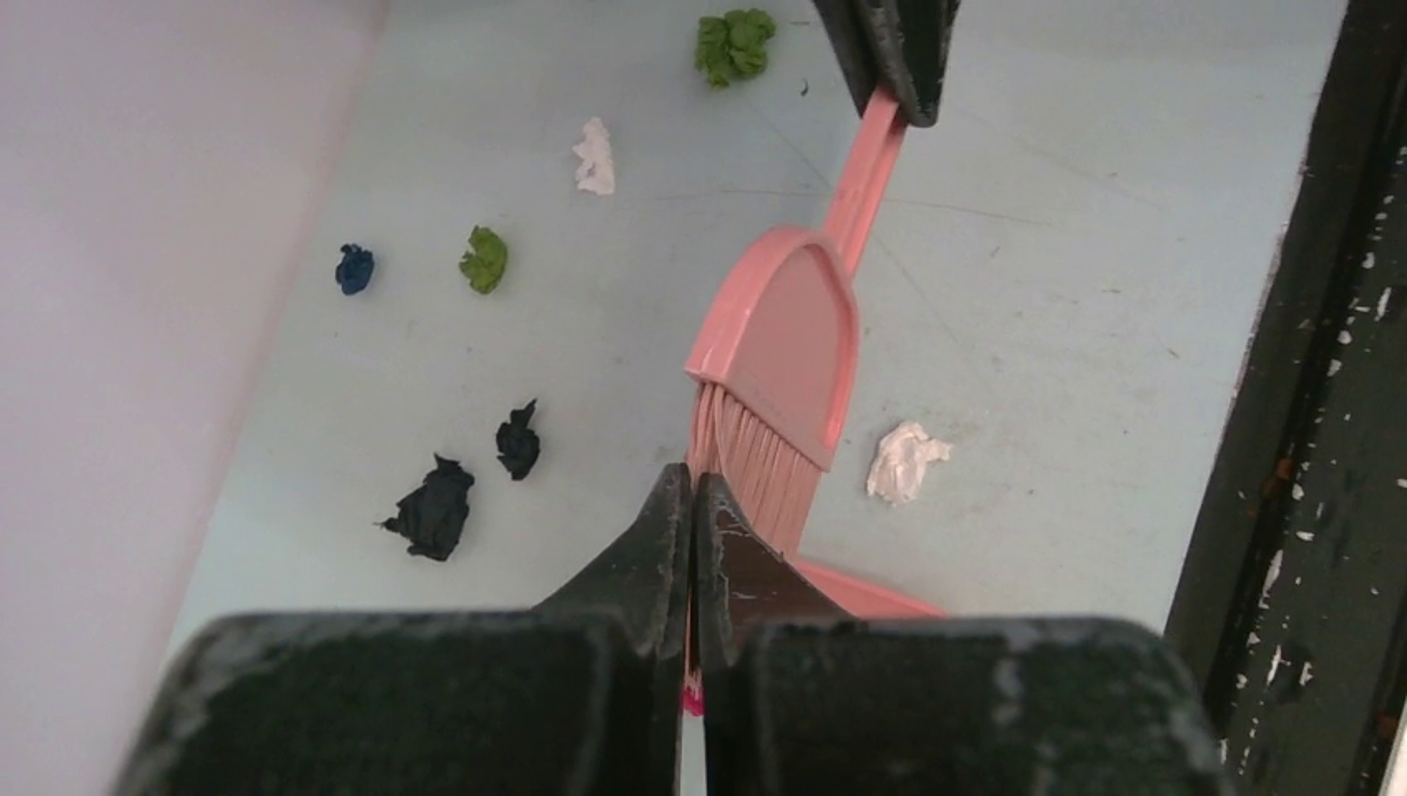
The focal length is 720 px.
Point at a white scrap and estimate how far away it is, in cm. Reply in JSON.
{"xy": [905, 461], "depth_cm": 35.8}
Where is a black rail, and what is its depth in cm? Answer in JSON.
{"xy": [1295, 415], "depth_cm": 29.8}
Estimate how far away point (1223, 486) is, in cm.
30.6
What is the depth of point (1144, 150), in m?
0.342
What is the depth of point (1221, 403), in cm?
30.9
